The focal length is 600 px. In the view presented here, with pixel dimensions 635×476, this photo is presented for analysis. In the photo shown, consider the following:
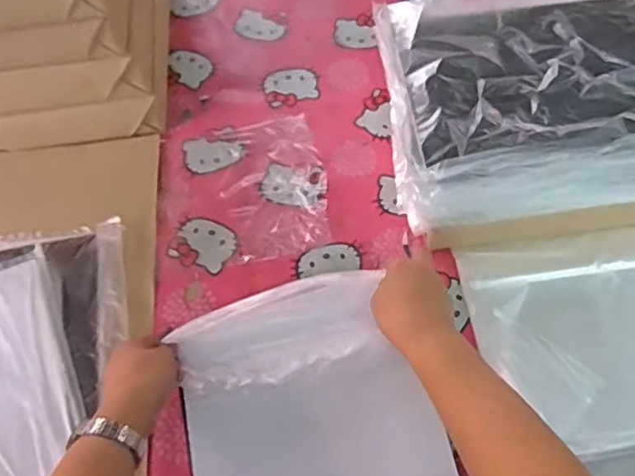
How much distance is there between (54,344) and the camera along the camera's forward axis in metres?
0.722

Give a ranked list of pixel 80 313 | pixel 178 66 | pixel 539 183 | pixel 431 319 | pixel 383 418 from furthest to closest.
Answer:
pixel 178 66
pixel 80 313
pixel 539 183
pixel 383 418
pixel 431 319

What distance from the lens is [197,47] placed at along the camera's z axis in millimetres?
1002

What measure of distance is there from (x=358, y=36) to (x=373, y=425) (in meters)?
0.622

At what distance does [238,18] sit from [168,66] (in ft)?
0.456

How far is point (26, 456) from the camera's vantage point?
0.660 metres

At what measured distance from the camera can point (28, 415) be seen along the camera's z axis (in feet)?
2.231

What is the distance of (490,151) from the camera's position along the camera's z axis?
25.69 inches

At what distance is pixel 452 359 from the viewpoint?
1.580ft

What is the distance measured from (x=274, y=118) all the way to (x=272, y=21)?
210mm

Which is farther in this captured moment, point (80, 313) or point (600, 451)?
point (80, 313)

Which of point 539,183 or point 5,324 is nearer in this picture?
point 539,183

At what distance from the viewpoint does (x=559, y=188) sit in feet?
2.103

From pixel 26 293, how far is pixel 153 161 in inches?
9.06

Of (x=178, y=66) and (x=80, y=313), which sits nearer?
(x=80, y=313)

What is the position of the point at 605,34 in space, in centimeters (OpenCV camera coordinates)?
(36.8, -25.6, 74.7)

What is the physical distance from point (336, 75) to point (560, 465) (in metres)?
0.679

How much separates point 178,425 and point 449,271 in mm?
349

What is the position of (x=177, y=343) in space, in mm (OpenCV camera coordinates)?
(-140, 113, 646)

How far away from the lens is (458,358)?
480 mm

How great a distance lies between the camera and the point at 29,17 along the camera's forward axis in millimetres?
750

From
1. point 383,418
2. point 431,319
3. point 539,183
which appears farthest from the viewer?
point 539,183

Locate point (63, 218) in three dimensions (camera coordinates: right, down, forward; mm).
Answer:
(-327, -18, 880)
